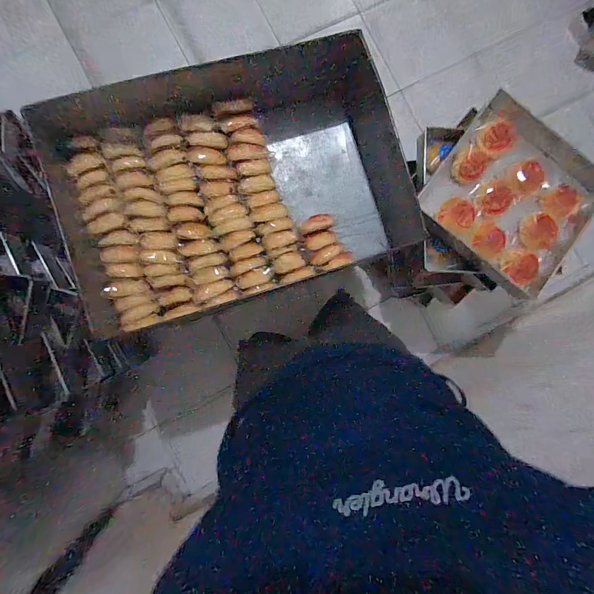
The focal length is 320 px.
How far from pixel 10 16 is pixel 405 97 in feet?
5.530

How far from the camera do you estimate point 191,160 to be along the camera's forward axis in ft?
2.561

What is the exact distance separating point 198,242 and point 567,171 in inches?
38.62

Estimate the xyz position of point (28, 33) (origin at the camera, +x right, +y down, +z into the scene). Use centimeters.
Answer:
(-110.5, -108.8, 128.1)

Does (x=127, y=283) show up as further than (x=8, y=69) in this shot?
No

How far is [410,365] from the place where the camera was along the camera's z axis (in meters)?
0.583

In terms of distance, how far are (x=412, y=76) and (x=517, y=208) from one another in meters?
1.058

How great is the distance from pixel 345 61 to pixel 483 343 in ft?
2.903

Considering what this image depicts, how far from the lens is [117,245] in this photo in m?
0.756

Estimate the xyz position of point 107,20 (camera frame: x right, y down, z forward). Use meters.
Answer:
(-0.809, -1.187, 1.330)

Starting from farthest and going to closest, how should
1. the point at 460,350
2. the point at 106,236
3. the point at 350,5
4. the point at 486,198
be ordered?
1. the point at 350,5
2. the point at 460,350
3. the point at 486,198
4. the point at 106,236

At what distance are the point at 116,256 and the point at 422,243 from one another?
817mm

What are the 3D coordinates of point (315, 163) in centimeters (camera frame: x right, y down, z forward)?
(5.4, -38.8, 90.4)

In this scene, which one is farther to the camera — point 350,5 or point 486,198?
point 350,5

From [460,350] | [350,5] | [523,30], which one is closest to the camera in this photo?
[460,350]

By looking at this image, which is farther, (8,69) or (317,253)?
(8,69)

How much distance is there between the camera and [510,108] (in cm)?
84.1

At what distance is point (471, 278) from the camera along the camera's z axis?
91.1 cm

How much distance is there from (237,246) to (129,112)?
1.356ft

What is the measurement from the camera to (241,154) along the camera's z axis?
796mm

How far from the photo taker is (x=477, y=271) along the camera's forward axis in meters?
0.892

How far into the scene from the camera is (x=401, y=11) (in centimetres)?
141.5

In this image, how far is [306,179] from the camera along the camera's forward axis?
0.906 meters
